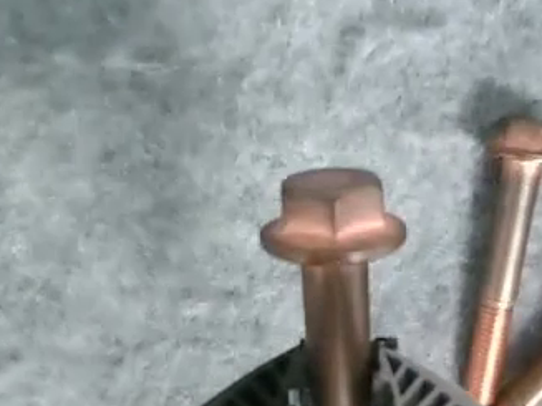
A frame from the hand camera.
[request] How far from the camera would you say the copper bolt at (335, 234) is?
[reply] 11.6 cm
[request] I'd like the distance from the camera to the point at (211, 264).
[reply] 19.6 cm
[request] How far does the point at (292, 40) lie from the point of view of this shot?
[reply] 19.0 cm
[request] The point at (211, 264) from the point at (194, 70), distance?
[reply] 4.9 cm
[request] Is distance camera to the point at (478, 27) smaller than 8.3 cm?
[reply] No
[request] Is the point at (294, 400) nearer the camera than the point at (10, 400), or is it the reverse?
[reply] The point at (294, 400)
